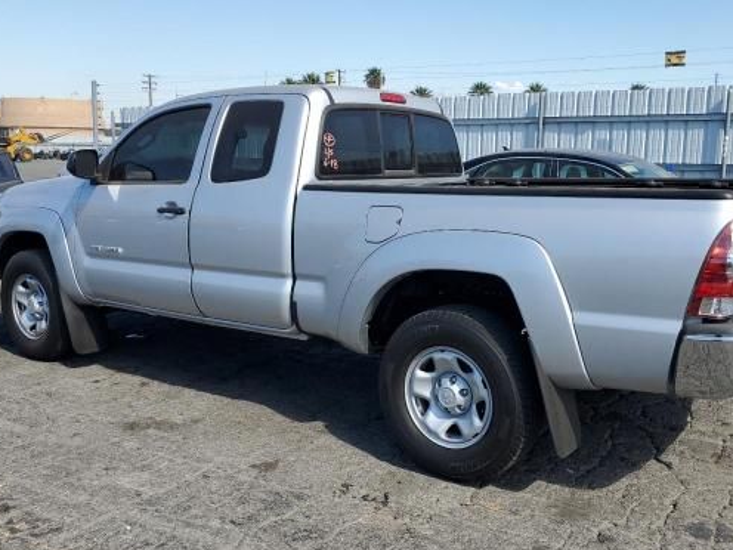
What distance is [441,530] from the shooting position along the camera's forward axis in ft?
11.9

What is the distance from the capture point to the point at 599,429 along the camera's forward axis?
486 cm

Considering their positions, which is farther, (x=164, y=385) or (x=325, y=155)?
(x=164, y=385)

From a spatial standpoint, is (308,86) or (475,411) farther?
(308,86)

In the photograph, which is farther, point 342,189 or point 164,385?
point 164,385

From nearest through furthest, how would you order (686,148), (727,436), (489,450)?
1. (489,450)
2. (727,436)
3. (686,148)

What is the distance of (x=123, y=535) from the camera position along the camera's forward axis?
359cm

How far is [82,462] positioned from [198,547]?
127 cm

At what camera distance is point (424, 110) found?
5807mm

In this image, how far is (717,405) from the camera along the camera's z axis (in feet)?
17.1

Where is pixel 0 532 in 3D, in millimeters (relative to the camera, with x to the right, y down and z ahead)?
(-1612, 1139, 3628)

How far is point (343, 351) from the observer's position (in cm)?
682

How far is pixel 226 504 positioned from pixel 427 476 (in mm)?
1039

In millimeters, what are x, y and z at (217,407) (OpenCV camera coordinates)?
(-978, 873, 5363)

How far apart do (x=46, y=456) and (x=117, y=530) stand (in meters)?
1.10

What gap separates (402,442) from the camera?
4.24 metres

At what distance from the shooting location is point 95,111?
2511 centimetres

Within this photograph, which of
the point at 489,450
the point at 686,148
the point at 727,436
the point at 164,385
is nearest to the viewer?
the point at 489,450

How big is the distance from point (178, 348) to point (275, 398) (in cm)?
170

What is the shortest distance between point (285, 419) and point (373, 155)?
1.77 meters

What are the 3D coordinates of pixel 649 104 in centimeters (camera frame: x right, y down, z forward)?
(536, -324, 1509)

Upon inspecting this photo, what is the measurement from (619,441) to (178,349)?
12.5 ft

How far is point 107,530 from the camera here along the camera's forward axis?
365 cm
